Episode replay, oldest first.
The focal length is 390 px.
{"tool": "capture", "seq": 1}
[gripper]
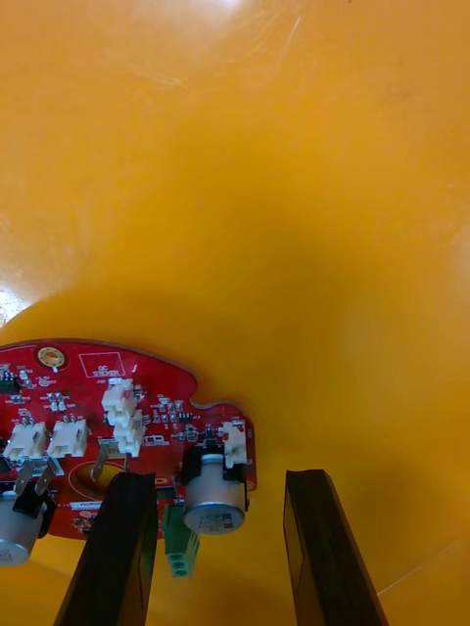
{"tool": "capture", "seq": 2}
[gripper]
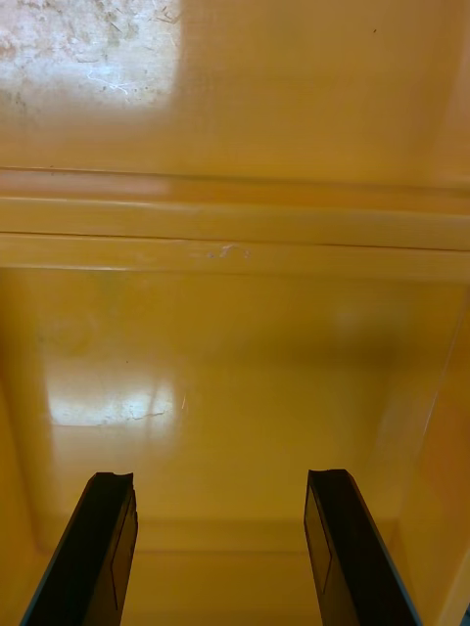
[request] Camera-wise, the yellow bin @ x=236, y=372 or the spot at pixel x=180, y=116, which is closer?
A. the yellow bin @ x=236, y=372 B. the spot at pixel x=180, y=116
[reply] B. the spot at pixel x=180, y=116
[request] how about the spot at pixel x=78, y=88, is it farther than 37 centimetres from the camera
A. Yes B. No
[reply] B. No
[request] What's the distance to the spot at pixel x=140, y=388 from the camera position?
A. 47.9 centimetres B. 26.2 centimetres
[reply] B. 26.2 centimetres
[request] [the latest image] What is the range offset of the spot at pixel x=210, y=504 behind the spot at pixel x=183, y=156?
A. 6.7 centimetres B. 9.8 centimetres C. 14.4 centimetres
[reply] B. 9.8 centimetres
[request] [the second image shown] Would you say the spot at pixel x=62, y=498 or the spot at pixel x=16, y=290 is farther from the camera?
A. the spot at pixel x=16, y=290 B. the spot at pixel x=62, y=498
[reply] B. the spot at pixel x=62, y=498
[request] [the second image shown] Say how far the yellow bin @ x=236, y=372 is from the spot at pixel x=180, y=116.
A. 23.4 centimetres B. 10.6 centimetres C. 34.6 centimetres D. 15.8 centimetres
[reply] D. 15.8 centimetres
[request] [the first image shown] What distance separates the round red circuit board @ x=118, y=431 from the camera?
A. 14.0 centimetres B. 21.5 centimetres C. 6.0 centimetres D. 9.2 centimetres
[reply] D. 9.2 centimetres
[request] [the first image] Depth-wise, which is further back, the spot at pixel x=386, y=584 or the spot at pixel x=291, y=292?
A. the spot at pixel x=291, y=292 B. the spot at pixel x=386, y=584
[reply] B. the spot at pixel x=386, y=584
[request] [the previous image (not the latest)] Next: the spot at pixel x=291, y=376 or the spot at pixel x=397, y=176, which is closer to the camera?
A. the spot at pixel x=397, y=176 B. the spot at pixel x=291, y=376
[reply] A. the spot at pixel x=397, y=176
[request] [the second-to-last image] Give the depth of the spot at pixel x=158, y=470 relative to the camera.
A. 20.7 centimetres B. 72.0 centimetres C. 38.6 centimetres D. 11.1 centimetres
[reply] D. 11.1 centimetres
